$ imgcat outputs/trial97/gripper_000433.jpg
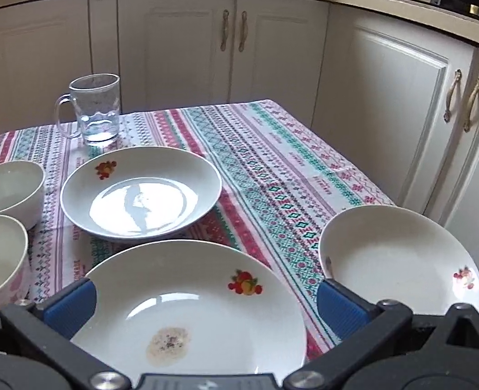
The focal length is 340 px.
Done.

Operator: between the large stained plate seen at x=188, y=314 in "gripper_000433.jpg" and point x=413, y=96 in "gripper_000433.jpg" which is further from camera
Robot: Point x=413, y=96 in "gripper_000433.jpg".
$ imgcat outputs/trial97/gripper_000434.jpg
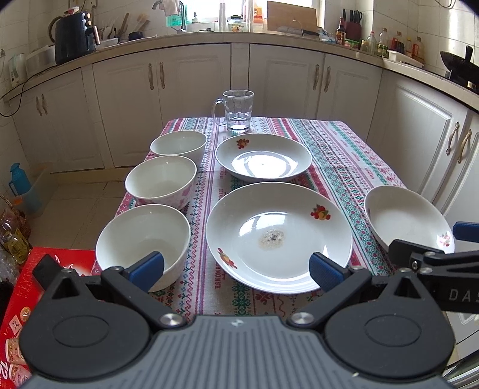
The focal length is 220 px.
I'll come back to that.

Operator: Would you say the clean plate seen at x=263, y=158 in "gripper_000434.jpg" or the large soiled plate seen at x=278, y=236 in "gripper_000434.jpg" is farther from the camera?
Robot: The clean plate.
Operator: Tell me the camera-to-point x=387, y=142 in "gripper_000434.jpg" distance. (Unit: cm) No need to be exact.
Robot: Approximately 100 centimetres.
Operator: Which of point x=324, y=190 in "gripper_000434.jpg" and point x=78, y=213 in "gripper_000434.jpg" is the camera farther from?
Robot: Point x=78, y=213 in "gripper_000434.jpg".
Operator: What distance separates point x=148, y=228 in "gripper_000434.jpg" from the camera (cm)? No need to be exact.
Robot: Approximately 26 centimetres.
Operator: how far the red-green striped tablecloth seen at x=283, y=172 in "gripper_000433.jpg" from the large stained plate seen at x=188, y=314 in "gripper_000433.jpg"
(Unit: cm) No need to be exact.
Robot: Approximately 26 centimetres.
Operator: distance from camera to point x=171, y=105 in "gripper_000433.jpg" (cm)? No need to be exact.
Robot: Approximately 113 centimetres.
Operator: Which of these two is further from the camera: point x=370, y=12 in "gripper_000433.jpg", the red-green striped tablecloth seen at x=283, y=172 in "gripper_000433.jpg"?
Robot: Point x=370, y=12 in "gripper_000433.jpg".
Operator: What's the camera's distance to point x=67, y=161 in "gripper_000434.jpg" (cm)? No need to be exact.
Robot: Approximately 121 centimetres.
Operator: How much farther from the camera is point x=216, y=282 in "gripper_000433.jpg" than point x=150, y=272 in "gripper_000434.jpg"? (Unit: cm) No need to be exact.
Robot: 17 centimetres.
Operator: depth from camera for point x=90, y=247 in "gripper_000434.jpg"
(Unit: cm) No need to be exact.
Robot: Approximately 94 centimetres.
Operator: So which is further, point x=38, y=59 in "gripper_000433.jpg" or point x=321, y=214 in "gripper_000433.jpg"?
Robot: Point x=38, y=59 in "gripper_000433.jpg".
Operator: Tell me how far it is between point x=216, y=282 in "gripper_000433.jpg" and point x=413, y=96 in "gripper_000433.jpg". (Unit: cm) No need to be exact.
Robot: Approximately 86 centimetres.
